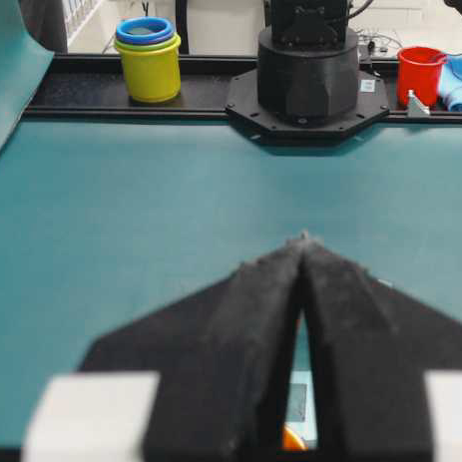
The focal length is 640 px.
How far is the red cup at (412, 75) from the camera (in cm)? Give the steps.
Real size: about 5.5 cm
Edge pixels: (397, 75), (439, 77)
Size in pixels = sqrt((439 - 397)^2 + (77 - 75)^2) = 42 px
Depth = focal length * real size / size in pixels = 640 * 5.5 / 42 = 83.8 cm
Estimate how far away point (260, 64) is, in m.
0.767
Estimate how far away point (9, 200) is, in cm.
67.7
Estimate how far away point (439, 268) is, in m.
0.586
